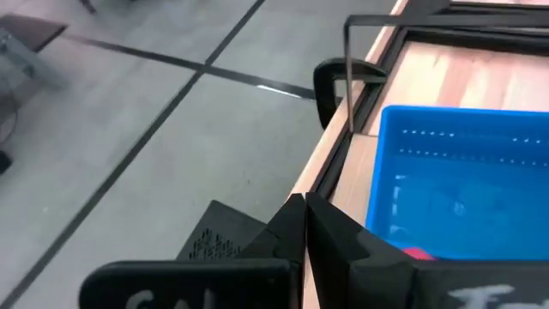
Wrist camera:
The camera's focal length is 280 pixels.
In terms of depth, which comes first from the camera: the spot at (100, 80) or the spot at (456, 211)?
The spot at (456, 211).
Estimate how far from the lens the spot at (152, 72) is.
6.6 feet.
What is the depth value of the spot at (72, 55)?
8.2 feet.
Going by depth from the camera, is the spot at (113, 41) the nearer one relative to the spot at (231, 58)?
No.
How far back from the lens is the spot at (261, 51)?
5.9 feet.
